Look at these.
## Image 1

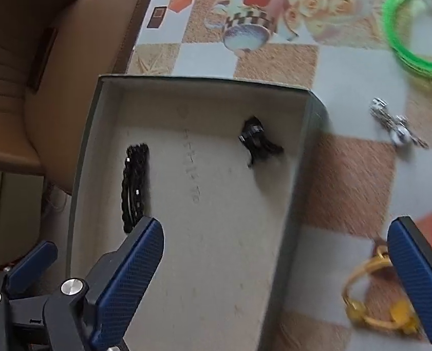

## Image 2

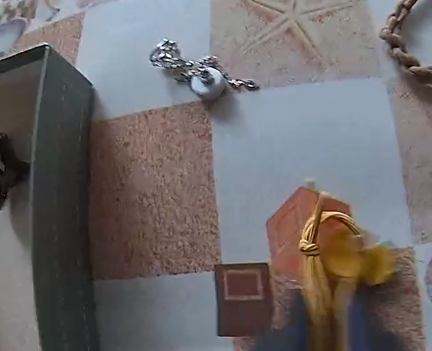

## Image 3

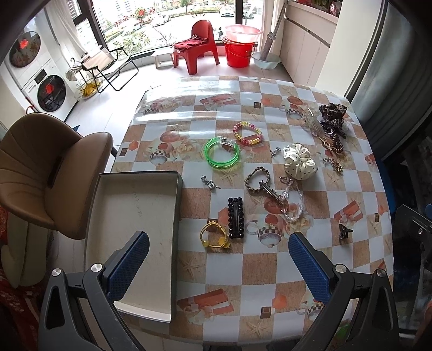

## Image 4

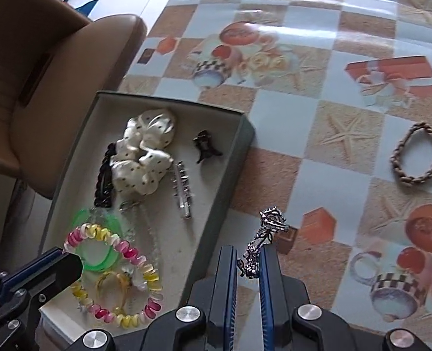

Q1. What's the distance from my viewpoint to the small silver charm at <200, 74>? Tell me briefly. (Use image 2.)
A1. Around 5.7 inches.

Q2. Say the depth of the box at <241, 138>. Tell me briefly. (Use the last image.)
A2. The depth is 10.7 inches.

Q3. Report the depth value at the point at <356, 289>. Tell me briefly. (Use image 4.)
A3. Roughly 8.7 inches from the viewpoint.

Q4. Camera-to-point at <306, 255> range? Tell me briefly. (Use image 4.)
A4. I'd say 9.7 inches.

